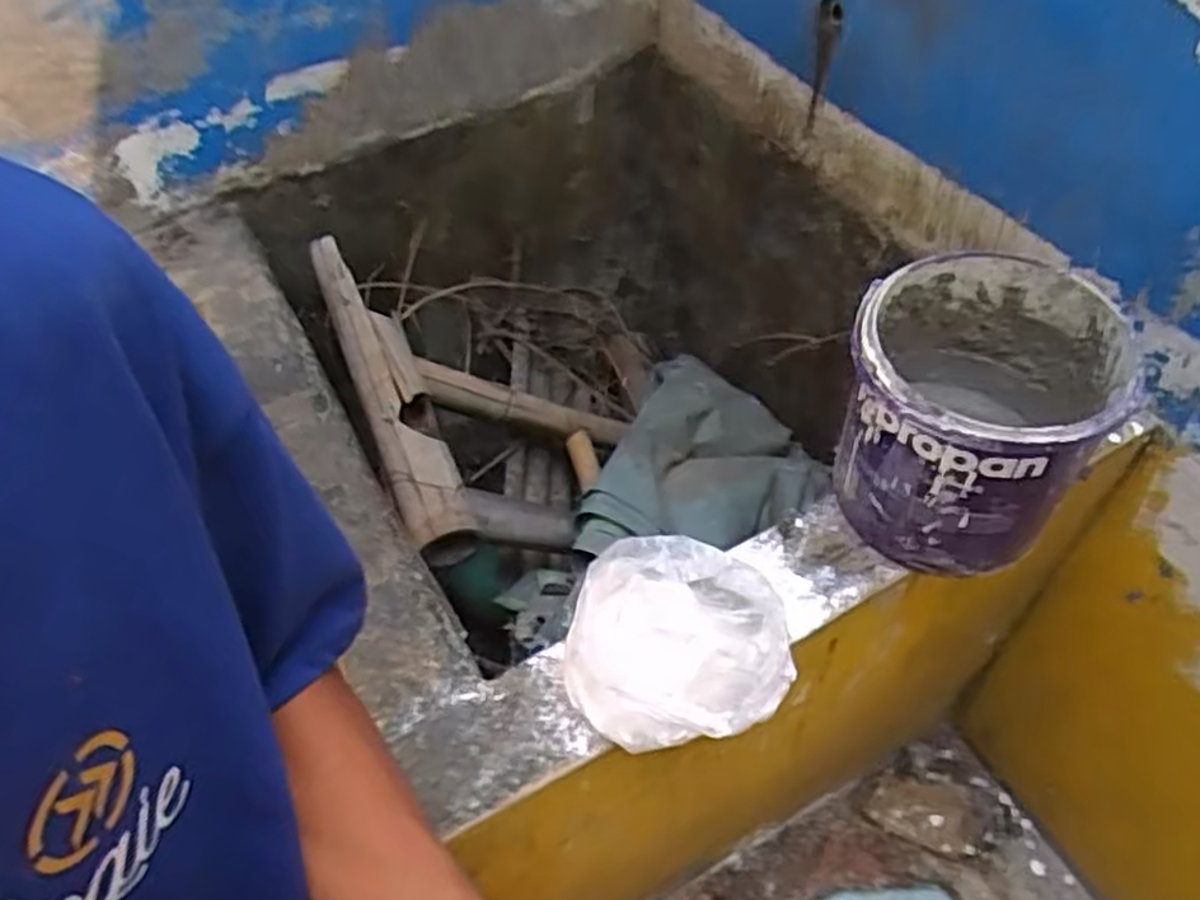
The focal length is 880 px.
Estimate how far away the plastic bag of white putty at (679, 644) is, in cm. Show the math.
Edges: (560, 672), (797, 672)
Real size ≈ 17.0 cm
Apparent size = 797 - 560 = 237 px
Distance = focal length * real size / apparent size = 880 * 17.0 / 237 = 63.1 cm
